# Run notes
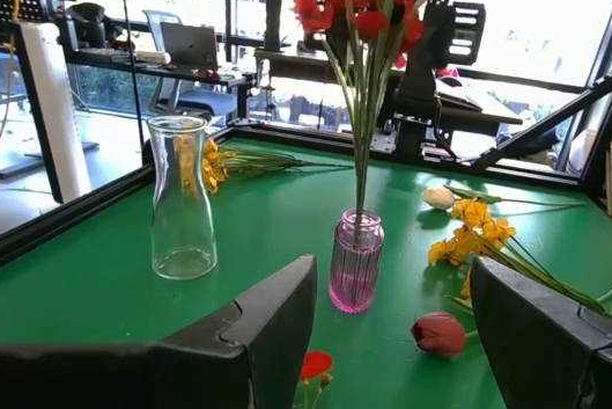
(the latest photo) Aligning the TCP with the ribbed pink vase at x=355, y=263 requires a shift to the left.
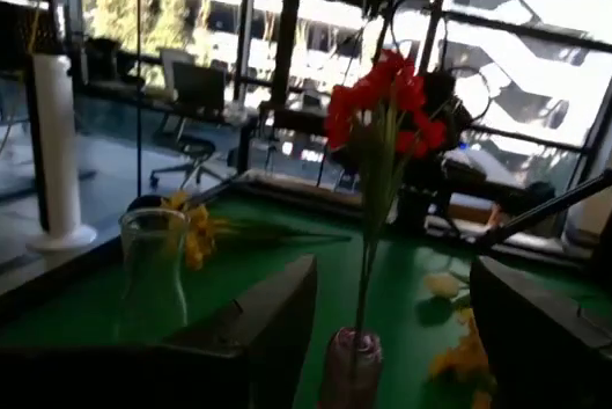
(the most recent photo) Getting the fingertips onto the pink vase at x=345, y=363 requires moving 2.2 cm left, 13.9 cm down and 11.3 cm forward.
